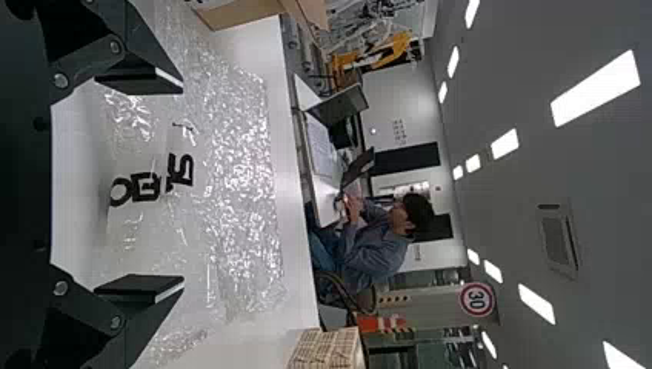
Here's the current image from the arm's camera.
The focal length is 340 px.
lens-to-surface at [420, 80] distance (centimeters) = 991
closer: the surface at [568, 282] or the surface at [329, 168] = surface at [329, 168]
Euclidean distance the surface at [256, 60] to the surface at [506, 177] (centimeters) = 570
depth to the surface at [343, 117] (centimeters) = 153
camera range to the surface at [580, 26] (centimeters) = 287
distant one of the surface at [256, 60], the surface at [506, 177] = surface at [506, 177]
direct distance the surface at [580, 26]–the surface at [420, 80] (centimeters) = 726
